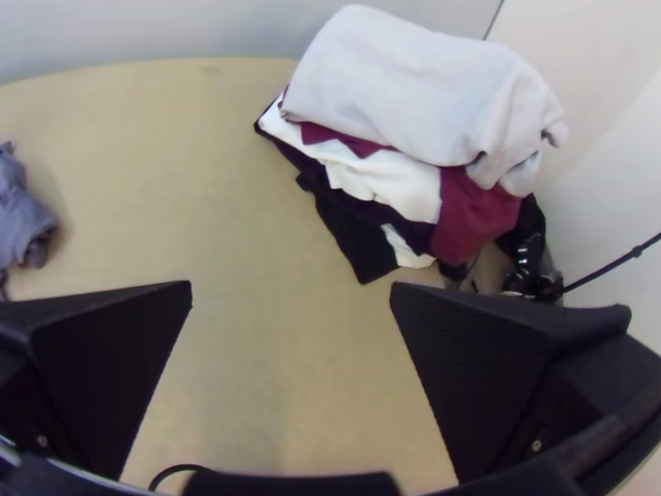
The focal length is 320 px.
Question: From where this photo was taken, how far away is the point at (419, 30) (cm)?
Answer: 29.7 cm, roughly.

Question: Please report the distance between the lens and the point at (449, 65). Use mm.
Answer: 263 mm from the camera.

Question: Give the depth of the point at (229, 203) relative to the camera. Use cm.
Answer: Around 37.6 cm.

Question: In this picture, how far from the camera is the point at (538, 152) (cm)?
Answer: Roughly 25.4 cm.

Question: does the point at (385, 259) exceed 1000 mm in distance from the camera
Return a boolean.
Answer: false

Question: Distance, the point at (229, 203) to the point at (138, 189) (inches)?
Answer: About 4.9 in.

